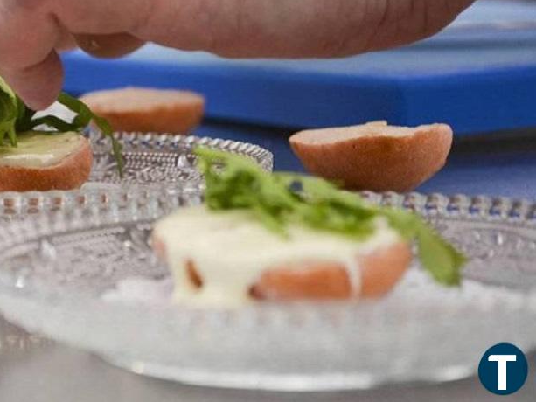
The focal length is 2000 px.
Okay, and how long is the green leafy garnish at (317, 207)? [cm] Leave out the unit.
6.9
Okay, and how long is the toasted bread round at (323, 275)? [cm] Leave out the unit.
5.8
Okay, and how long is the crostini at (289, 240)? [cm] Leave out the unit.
7.6
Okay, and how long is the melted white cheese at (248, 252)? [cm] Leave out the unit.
5.7
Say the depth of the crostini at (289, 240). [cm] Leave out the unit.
47.6
